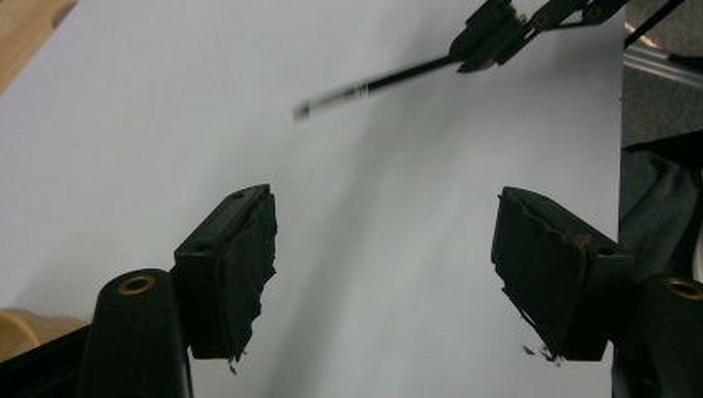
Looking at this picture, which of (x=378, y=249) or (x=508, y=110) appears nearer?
(x=378, y=249)

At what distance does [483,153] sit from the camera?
28.7 cm

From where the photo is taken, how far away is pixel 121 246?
0.828 ft

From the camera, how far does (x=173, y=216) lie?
261mm

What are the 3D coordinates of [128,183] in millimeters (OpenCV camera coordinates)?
(-168, -12, 270)

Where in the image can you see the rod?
[370, 87]

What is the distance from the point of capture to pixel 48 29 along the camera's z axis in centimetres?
34.9

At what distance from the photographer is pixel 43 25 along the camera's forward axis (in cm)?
35.0

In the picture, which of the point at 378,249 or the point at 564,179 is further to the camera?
the point at 564,179

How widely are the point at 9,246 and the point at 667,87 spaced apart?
1.440 meters

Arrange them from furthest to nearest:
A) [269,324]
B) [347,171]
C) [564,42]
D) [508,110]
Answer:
[564,42]
[508,110]
[347,171]
[269,324]

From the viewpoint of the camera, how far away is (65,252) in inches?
9.83

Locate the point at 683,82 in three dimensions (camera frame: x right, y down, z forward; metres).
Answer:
(0.960, -0.339, 1.034)

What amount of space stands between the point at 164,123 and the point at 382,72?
186 mm

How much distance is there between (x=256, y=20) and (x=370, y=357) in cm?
30.2

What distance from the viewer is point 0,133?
28.3 centimetres

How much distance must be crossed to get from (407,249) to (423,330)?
5.5 centimetres

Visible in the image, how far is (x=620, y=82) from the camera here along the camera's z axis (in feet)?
1.040
